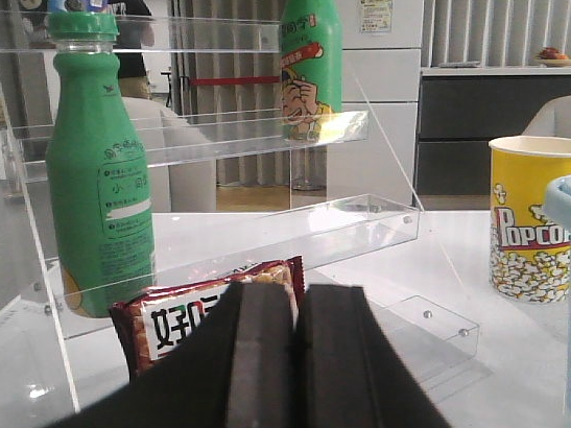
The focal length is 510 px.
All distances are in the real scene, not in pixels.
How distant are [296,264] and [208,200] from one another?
4.034 feet

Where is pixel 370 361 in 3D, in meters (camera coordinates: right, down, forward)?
(0.014, 0.024, 0.083)

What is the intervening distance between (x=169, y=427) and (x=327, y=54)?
1.553 ft

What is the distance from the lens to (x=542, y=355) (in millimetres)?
490

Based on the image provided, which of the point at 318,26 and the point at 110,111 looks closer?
the point at 110,111

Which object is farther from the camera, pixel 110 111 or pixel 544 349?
pixel 544 349

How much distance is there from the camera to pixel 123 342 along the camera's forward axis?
13.03 inches

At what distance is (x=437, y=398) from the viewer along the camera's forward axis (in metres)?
0.44

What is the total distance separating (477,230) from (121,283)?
64.3cm

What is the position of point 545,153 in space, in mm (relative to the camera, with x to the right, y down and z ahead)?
(269, -62, 527)

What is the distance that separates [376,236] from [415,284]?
0.603 ft

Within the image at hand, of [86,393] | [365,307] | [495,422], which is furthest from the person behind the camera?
[86,393]

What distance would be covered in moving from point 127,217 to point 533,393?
0.36 meters

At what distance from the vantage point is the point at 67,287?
0.36m

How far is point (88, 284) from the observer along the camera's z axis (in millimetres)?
357

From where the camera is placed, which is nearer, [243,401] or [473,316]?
[243,401]

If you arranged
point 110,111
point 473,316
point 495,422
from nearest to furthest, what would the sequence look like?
point 110,111, point 495,422, point 473,316

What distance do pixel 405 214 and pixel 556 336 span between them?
0.644 feet

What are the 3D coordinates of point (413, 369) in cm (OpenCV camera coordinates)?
(11.9, 14.3, 47.6)

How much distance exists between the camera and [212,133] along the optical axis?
457 mm

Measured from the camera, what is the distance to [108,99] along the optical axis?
339mm

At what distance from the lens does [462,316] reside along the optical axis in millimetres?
555

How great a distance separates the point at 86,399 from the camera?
0.44 meters
